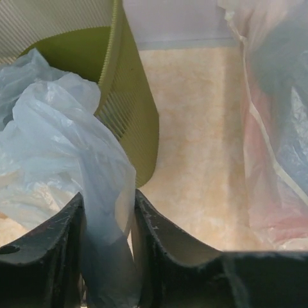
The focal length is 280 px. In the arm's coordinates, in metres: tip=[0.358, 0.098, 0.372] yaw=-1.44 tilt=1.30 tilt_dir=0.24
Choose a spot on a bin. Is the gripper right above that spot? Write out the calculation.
Bin: pixel (127, 122)
Spot straight below the gripper: (188, 249)
Gap right in the image ≈ -0.039 m
Gap up in the image ≈ 0.136 m
Image right, in the arm's axes = (cos(yaw), sin(yaw)) = (cos(-1.44), sin(-1.44)) = (0.130, -0.991)
Image up, in the arm's axes = (-sin(yaw), cos(yaw)) = (0.991, 0.130)
Move = gap right * image right + gap up * image up = -0.039 * (0.130, -0.991) + 0.136 * (0.991, 0.130) = (0.130, 0.056) m
New position = tip + move = (0.358, 0.098) + (0.130, 0.056) = (0.488, 0.154) m
Distance to move = sqrt(0.130^2 + 0.056^2) = 0.142 m
Lined up (within 0.02 m)? 0.142 >= 0.02, so no
